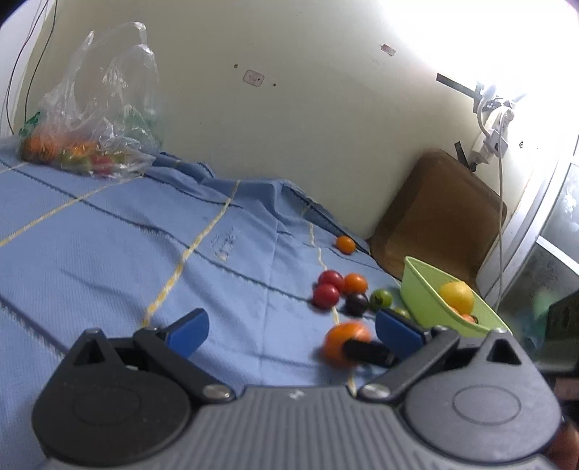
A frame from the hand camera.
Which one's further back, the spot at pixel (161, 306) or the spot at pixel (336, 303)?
The spot at pixel (336, 303), by depth.

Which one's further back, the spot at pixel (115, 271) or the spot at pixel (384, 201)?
The spot at pixel (384, 201), by depth.

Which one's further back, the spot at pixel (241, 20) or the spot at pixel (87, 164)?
The spot at pixel (241, 20), by depth.

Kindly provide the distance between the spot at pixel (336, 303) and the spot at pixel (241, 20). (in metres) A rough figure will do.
Best guess: 0.48 metres.

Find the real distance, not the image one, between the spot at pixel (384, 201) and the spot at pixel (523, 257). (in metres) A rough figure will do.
~0.48 metres

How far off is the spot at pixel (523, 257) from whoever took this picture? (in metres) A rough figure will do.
Maybe 0.56 metres.

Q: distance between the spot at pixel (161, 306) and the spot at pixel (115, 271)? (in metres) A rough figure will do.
0.05 metres or so.

